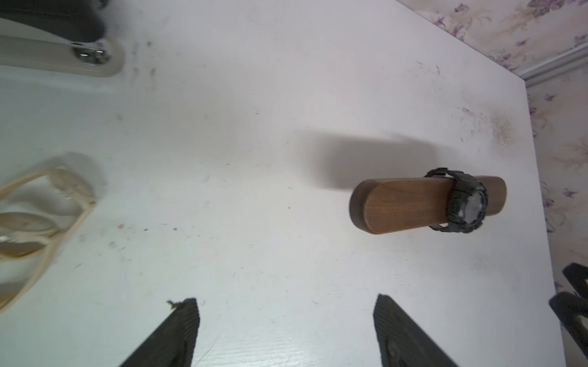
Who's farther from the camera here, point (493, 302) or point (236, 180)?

Of the two, point (493, 302) and point (236, 180), the farther is point (493, 302).

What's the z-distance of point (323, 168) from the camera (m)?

The camera's distance to point (323, 168) comes out to 0.298m.

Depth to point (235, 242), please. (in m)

From the viewpoint of this photo, point (235, 242) is 0.239m away.

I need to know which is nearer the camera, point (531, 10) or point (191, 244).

Of point (531, 10) and point (191, 244), nearest the camera position is point (191, 244).

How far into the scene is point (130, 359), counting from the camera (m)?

The depth of point (130, 359) is 0.065m.

